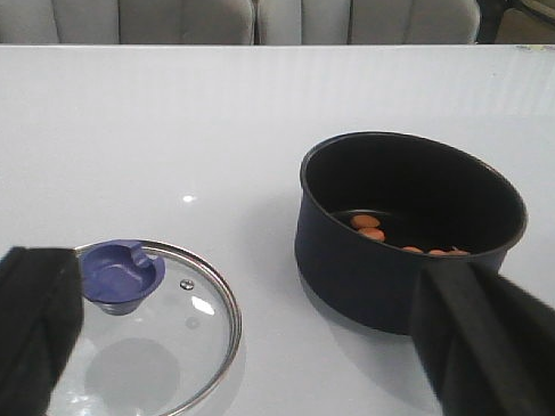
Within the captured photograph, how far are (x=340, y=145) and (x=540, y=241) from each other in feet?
0.716

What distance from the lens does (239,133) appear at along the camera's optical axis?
0.665m

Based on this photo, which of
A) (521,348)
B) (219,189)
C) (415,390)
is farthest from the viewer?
(219,189)

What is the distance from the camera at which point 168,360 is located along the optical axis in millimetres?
394

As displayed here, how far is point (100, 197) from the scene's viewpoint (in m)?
0.532

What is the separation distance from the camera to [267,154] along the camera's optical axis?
2.071 feet

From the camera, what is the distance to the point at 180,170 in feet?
1.925

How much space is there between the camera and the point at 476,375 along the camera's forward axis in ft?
0.274

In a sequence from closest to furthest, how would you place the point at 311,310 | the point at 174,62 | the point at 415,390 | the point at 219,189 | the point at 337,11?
the point at 415,390, the point at 311,310, the point at 219,189, the point at 174,62, the point at 337,11

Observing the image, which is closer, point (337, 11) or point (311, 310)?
point (311, 310)

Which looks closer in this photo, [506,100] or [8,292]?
[8,292]

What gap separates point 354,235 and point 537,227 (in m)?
0.275

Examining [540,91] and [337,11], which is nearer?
[540,91]

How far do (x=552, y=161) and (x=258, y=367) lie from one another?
480 mm

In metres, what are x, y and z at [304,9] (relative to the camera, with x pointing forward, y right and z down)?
(1.158, 0.058, -0.418)

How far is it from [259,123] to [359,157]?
0.209 m

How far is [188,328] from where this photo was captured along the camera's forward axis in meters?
0.417

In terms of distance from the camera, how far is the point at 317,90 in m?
0.788

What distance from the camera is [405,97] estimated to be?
80.0cm

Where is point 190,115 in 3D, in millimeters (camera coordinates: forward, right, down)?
(689, -109, -116)

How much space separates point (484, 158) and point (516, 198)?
24.7cm

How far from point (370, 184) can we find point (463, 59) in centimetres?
52.5

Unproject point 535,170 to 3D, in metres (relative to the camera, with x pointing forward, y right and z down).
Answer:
(0.668, 0.298, -0.045)
